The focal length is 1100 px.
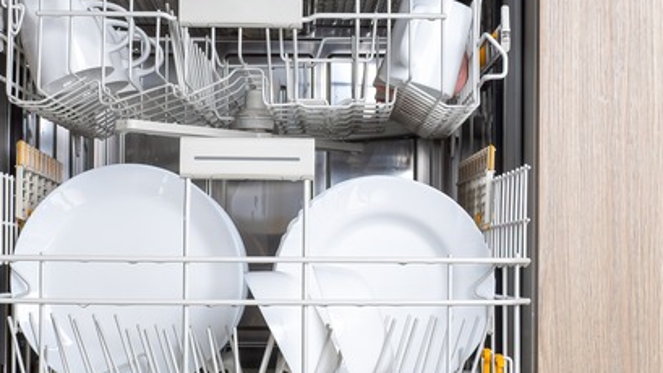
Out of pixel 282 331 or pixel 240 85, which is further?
pixel 240 85

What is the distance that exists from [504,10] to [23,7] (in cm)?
49

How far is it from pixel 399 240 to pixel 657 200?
0.28 metres

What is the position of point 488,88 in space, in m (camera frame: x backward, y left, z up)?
(-1.30, -0.18, 0.11)

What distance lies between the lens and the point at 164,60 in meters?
1.31

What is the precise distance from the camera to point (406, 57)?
113 cm

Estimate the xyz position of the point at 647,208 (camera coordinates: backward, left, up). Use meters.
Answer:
(-1.16, -0.33, -0.02)

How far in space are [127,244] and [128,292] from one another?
6cm

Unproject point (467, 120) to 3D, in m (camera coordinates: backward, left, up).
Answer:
(-1.38, -0.17, 0.08)

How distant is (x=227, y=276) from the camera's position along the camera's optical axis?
125 centimetres

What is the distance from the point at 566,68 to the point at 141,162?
586mm

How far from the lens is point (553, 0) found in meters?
1.17

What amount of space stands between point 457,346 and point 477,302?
224 millimetres

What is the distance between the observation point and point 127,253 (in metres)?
1.25

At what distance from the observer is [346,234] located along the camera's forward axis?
1245 millimetres

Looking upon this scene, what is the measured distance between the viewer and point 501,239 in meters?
1.18

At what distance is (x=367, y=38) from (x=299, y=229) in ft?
1.01

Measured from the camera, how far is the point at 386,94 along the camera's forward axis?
1.15 metres

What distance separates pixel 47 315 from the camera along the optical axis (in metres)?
1.18
